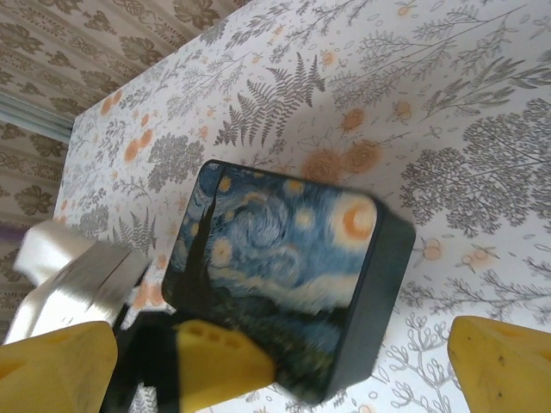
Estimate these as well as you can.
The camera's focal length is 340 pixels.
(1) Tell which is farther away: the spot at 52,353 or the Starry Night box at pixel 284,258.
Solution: the Starry Night box at pixel 284,258
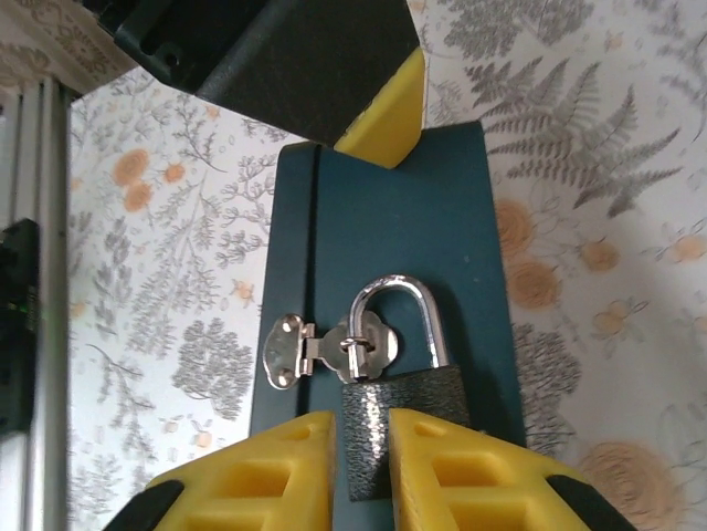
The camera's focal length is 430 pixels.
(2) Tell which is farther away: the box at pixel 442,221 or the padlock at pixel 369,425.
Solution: the box
